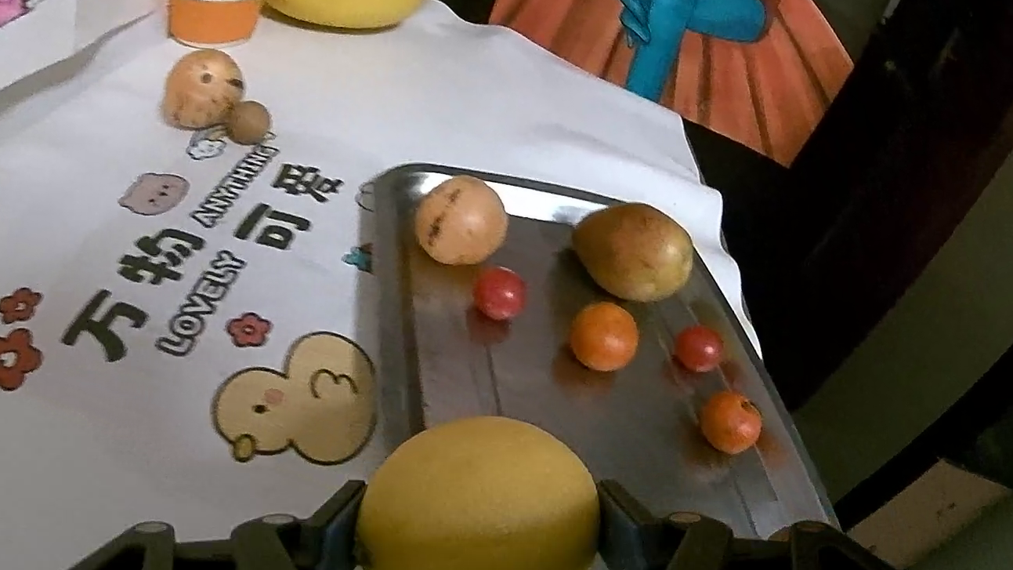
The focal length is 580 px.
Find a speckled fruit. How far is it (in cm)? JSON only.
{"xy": [201, 89], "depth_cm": 29.1}
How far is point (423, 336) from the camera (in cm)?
25.7
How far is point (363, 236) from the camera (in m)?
0.29
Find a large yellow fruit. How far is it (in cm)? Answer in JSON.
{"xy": [479, 525], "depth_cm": 11.9}
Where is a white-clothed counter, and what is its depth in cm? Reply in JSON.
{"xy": [45, 498], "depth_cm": 15.1}
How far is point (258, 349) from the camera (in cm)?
22.4
